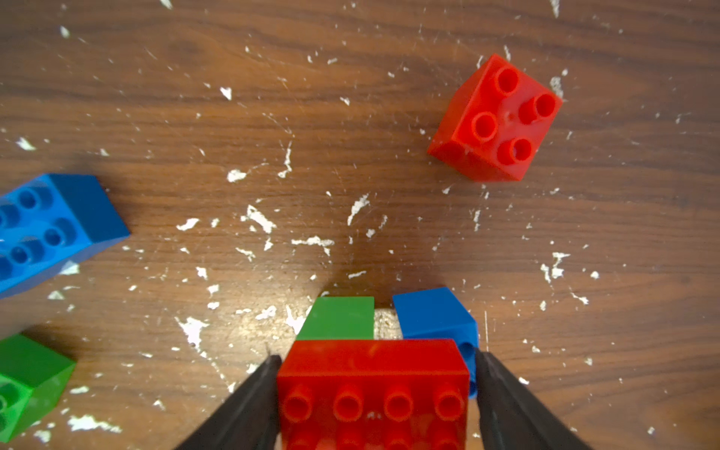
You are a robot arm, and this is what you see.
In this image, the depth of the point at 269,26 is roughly 12 cm.
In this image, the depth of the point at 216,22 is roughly 12 cm.
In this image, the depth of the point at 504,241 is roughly 14 cm.
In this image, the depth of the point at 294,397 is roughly 7 cm.
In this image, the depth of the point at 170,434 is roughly 14 cm.
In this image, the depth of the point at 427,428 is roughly 8 cm.
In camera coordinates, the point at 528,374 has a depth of 15 cm.
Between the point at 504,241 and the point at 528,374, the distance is 8 cm.
